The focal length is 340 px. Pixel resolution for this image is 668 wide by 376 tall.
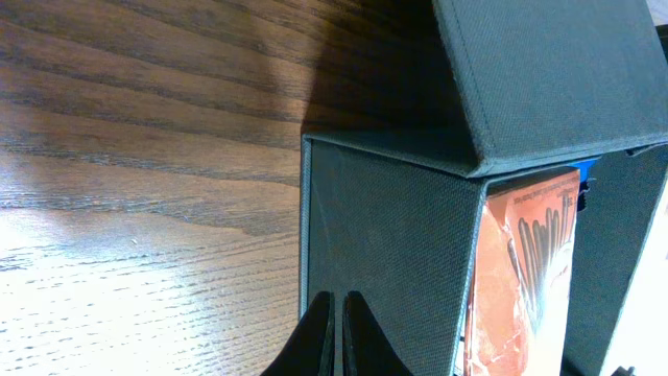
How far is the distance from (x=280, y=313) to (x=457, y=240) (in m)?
0.10

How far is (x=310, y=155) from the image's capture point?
0.14 metres

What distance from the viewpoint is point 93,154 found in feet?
0.33

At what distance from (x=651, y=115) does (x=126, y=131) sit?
210mm

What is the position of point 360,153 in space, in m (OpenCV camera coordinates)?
(0.008, -0.012, 0.111)

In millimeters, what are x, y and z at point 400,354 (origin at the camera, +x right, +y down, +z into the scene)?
(21, 54, 109)

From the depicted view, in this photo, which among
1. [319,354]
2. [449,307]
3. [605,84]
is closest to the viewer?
[319,354]

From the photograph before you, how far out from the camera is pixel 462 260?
86mm

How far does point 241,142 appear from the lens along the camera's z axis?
4.88 inches

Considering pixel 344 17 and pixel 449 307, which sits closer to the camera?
pixel 449 307

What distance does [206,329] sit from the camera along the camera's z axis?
0.447ft

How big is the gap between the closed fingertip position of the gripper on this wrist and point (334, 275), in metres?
0.04

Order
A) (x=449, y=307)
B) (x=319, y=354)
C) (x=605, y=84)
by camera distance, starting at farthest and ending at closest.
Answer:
(x=605, y=84), (x=449, y=307), (x=319, y=354)

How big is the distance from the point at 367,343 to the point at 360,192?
57mm

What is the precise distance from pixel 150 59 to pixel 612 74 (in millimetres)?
167

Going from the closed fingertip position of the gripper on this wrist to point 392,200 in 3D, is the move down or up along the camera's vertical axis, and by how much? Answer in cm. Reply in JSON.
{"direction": "up", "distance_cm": 3.0}

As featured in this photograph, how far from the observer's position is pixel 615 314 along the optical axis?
22.2cm

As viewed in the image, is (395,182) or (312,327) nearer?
(312,327)

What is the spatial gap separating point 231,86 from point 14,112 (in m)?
0.06

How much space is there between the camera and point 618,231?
213 mm

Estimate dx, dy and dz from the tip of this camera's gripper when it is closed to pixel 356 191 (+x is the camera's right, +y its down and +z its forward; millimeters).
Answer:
(8, -33, 21)

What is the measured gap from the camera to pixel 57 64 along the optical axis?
0.09 m

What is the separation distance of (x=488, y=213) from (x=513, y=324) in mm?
45

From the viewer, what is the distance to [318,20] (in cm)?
12.9

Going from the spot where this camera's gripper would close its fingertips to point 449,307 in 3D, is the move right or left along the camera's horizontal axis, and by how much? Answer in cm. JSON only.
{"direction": "right", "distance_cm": 3.1}

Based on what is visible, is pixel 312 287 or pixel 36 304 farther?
pixel 312 287

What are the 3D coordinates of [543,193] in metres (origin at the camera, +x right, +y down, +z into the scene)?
(0.067, 0.002, 0.109)
